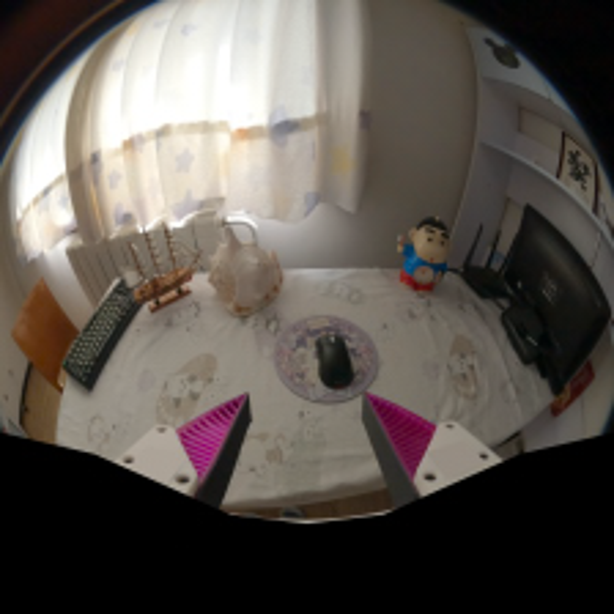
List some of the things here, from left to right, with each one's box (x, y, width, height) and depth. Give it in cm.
- wooden model ship: [129, 225, 74, 87], 52.4 cm
- large white seashell: [208, 225, 74, 93], 52.9 cm
- round purple mouse pad: [274, 315, 104, 88], 50.4 cm
- black computer mouse: [315, 334, 39, 55], 46.1 cm
- cartoon boy figurine: [397, 217, 53, 74], 57.4 cm
- black router: [460, 225, 50, 74], 69.8 cm

